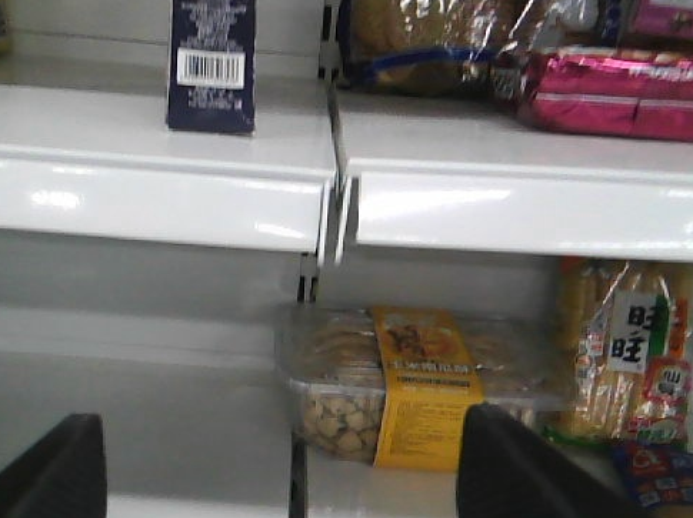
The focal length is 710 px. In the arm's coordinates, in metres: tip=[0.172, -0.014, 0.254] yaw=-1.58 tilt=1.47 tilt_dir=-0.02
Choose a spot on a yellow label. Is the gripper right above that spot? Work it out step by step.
Yellow label: pixel (412, 388)
Where the gripper would land: below the picture
Gap right in the picture ≈ 0.120 m
Gap up in the picture ≈ 0.346 m
Picture right, in the arm's axes = (cos(yaw), sin(yaw)) = (cos(-1.58), sin(-1.58)) = (-0.009, -1.000)
Picture up, in the arm's axes = (-sin(yaw), cos(yaw)) = (1.000, -0.009)
Move = gap right × picture right + gap up × picture up = 0.120 × (-0.009, -1.000) + 0.346 × (1.000, -0.009) = (0.345, -0.123) m
New position = tip + move = (0.172, -0.014) + (0.345, -0.123) = (0.517, -0.137) m
Length of the move = √(0.345² + (-0.123)²) = 0.366 m
Lined up (within 0.02 m)? 0.366 ≥ 0.02, so no
